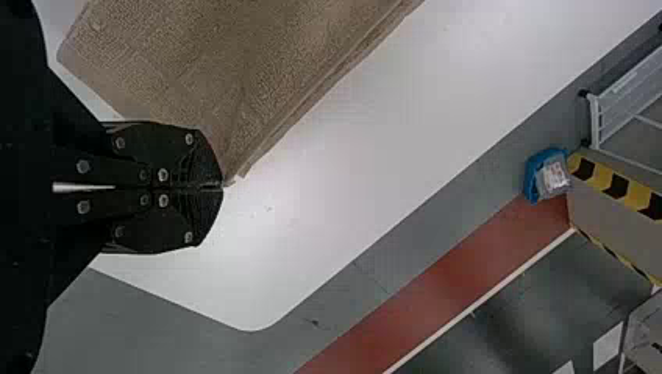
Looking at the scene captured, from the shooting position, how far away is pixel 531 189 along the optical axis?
1934mm

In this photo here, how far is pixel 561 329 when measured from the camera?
402.8 centimetres

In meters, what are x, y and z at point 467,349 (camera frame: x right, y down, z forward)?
(1.231, 1.541, 3.150)

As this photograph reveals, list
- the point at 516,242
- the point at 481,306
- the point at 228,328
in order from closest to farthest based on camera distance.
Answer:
the point at 228,328, the point at 516,242, the point at 481,306

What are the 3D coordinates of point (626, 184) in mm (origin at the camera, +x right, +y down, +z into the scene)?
(1539, -5, 1777)

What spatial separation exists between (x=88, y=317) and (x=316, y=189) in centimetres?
141.1

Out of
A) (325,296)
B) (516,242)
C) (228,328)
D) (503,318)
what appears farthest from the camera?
(503,318)

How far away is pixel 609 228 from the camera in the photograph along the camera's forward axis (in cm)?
208.4

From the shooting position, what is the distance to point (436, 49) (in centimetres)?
34.1

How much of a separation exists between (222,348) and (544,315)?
332.9cm

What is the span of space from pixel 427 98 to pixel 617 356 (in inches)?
332.23

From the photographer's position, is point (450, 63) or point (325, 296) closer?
point (450, 63)

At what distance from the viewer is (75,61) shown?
23.0cm

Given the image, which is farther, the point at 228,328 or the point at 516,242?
the point at 516,242

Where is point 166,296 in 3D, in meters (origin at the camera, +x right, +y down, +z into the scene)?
(-0.191, 0.125, 0.378)

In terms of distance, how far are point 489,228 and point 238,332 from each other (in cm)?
161.1

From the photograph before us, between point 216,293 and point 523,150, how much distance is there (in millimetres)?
1900

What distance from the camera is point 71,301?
1234mm

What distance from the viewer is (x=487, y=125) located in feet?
1.408

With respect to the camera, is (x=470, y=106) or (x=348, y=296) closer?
(x=470, y=106)

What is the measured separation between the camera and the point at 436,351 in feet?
9.441

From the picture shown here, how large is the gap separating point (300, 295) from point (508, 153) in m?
1.702

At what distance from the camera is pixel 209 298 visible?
15.92 inches
